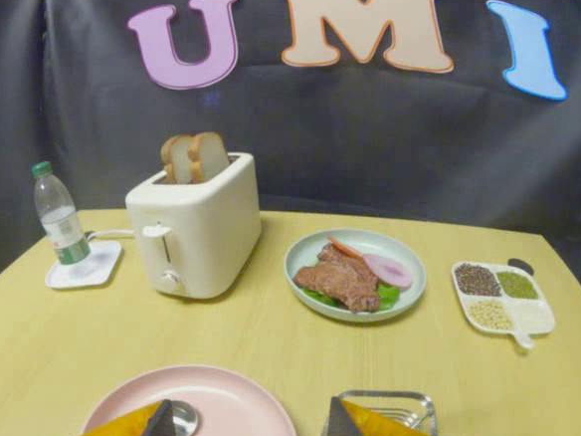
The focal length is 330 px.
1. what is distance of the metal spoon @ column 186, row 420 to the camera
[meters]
I'd estimate 0.236 m.
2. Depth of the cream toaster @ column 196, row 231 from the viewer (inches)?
Somewhere near 14.5 in.
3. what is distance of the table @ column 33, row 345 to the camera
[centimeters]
I'd estimate 32.1 cm.
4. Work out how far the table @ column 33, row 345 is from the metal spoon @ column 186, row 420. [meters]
The distance is about 0.286 m.
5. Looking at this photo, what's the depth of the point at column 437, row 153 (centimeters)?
About 62.2 cm from the camera.
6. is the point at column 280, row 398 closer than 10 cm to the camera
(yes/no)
no
